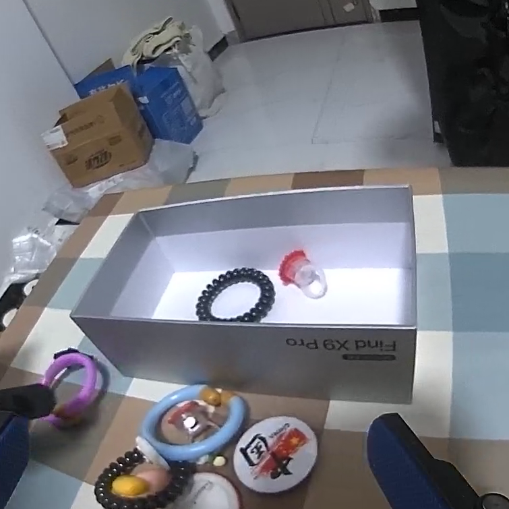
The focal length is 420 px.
**Question:** Tell me how wide the open grey box at (244, 348) is. (Unit: meters) Leave out the unit.
**Answer:** 0.115

**Question:** What distance separates the checked tablecloth at (493, 368) from the camera? (Unit: meters) Leave out the unit.
**Answer:** 0.172

**Question:** Tell me which of the open grey box at (244, 348) and the big black bag at (493, 4) sits nearer to the lens.
**Answer:** open grey box

